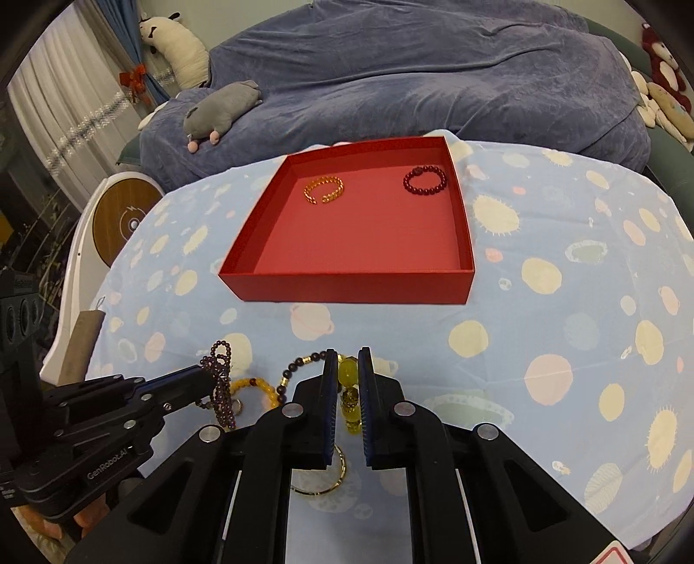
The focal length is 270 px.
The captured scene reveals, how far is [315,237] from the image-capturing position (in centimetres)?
32.0

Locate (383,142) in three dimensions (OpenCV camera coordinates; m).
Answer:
(0.049, -0.211, 0.335)

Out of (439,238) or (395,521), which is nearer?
(395,521)

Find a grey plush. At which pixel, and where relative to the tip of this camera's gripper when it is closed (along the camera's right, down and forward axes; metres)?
(221, 110), offset (-0.533, -0.796, 0.716)

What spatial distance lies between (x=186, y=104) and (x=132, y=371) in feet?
4.62

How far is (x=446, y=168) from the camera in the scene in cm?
31.7

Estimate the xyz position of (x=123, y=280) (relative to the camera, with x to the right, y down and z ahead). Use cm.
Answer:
(-47.7, -2.4, 42.2)

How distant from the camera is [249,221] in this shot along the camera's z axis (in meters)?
0.30

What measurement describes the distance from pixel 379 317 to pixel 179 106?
1.53 m

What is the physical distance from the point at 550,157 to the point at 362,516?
1.759 ft

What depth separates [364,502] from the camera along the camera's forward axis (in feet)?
0.51

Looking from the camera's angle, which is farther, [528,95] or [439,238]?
[528,95]

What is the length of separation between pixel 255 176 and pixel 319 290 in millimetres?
355

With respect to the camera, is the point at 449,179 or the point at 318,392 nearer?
the point at 318,392

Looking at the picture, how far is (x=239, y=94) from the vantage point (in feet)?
3.00

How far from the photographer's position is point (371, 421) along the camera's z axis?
77 mm

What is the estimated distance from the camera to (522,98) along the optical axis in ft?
1.83

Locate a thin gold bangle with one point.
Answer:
(321, 482)

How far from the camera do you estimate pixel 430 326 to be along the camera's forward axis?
0.22m
